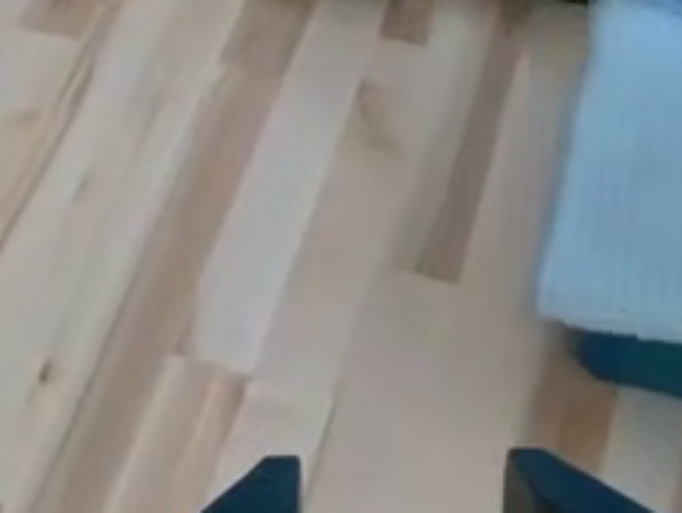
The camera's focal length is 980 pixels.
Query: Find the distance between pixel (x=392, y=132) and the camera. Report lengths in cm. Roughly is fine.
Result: The camera is 58 cm from pixel (x=392, y=132).
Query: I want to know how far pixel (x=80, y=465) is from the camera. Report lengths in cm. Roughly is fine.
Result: Close to 47 cm.
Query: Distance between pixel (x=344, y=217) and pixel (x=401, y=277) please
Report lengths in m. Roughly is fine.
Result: That's roughly 0.05 m.
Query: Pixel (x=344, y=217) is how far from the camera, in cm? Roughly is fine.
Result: Around 55 cm.
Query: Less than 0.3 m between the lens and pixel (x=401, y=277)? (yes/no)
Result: no
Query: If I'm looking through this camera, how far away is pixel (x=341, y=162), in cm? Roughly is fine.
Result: That's 57 cm.
